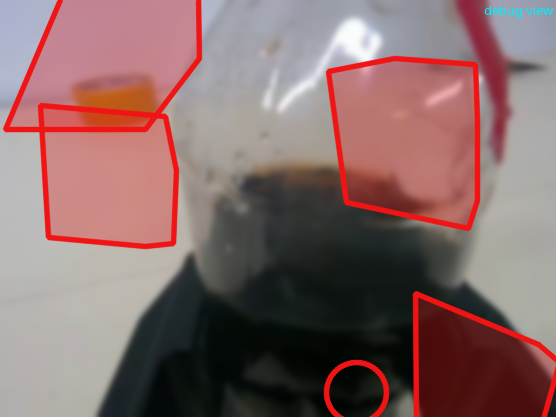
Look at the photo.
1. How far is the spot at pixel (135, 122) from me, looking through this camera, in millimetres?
422
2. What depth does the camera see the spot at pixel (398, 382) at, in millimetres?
70
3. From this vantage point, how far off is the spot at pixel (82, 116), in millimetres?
424
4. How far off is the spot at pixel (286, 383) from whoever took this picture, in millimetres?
68
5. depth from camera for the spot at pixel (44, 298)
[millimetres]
181
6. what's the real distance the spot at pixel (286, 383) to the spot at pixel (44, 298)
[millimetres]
171
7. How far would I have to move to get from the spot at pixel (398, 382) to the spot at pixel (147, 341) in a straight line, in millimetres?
51
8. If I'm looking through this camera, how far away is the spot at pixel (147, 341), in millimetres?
62
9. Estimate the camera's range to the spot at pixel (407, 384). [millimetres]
71
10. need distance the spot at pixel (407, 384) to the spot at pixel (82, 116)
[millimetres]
469
